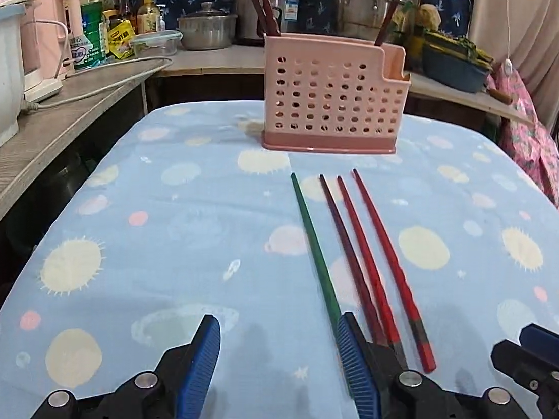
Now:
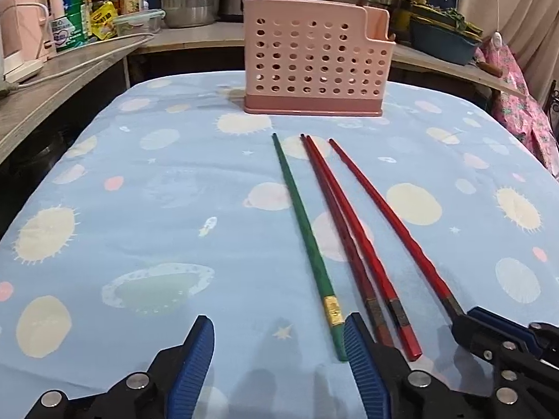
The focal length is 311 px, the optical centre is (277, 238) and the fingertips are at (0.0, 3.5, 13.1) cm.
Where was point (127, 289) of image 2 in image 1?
[156, 327]
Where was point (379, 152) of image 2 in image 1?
[392, 193]
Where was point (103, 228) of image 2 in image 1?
[129, 265]
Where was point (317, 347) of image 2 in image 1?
[331, 387]
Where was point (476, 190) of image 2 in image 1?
[483, 232]
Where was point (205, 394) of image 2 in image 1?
out of view
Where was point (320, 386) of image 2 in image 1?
out of view
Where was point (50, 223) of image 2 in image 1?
[76, 255]
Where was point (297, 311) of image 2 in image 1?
[314, 353]
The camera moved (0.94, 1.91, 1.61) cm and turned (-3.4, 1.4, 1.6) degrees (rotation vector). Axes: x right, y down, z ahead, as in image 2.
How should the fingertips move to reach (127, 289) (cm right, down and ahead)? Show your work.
Match in image 1: (156, 327)
Lens distortion: too large to triangulate
Depth by eye: about 18.0 cm
Right of the camera: about -9.5 cm
Down from the camera: about 3.2 cm
From the fingertips = (right, down, depth) - fingertips = (-9.5, 3.2, 18.0) - (0.0, 3.5, 13.1) = (-9.5, -0.3, 4.9) cm
If I closed now, would that point be between the fingertips? no
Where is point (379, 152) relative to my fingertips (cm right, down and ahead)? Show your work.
Match in image 1: (392, 193)
Lens distortion: too large to triangulate
Depth by eye: about 30.7 cm
Right of the camera: about 10.8 cm
Down from the camera: about -9.2 cm
From the fingertips = (right, down, depth) - fingertips = (10.8, -9.2, 30.7) - (0.0, 3.5, 13.1) = (10.8, -12.7, 17.6) cm
If I closed now, would that point be between the fingertips? no
